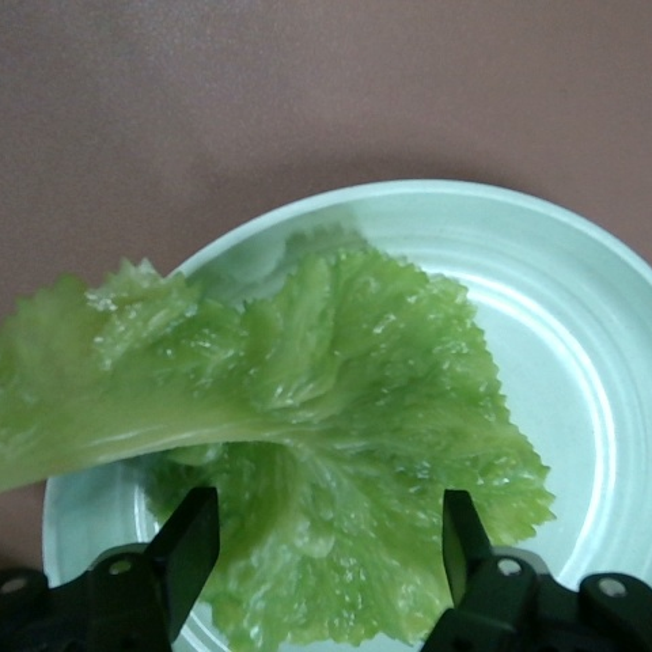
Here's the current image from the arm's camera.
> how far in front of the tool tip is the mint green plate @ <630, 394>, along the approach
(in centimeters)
Around 0.5 cm forward.
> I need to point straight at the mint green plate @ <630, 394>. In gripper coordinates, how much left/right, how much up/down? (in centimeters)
Go 9.5 cm right and 4.2 cm up.
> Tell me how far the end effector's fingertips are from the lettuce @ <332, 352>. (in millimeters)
That's about 63 mm.
